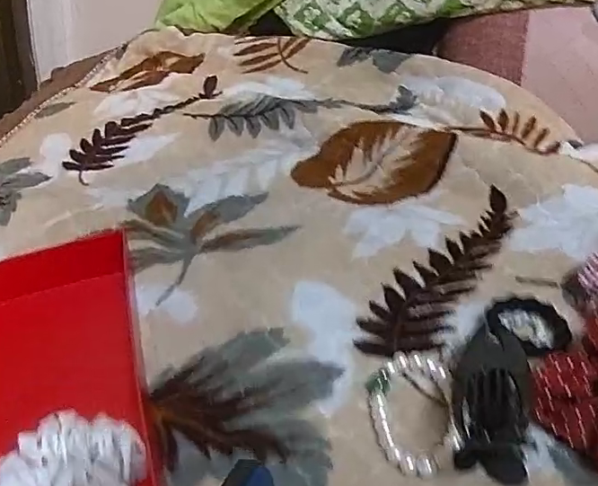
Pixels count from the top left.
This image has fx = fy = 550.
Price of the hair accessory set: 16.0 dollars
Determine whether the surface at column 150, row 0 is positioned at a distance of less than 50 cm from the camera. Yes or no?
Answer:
no
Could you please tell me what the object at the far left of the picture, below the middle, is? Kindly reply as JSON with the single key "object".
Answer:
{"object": "red box"}
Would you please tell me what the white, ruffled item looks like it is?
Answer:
It looks like a white hair scrunchie.
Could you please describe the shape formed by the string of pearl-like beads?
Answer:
The beads form a rounded loop, like a ring.
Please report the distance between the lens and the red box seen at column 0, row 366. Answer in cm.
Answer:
31.4
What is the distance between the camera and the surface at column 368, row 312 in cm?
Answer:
34.8
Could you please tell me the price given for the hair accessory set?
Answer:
16.0 dollars
